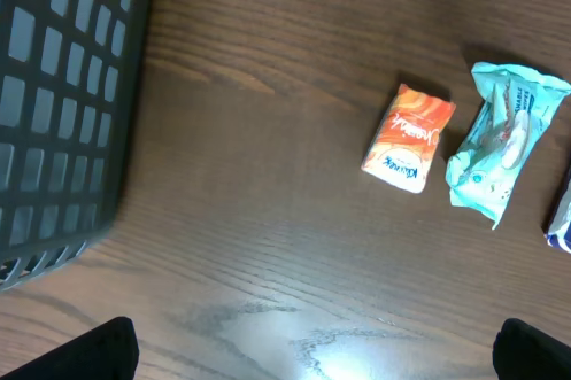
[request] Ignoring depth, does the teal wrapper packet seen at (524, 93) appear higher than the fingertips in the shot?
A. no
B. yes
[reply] B
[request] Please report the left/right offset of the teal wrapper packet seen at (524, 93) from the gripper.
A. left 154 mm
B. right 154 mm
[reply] B
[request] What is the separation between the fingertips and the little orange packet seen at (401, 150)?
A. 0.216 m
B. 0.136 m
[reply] A
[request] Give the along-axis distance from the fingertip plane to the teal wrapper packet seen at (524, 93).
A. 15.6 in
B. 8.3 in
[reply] B
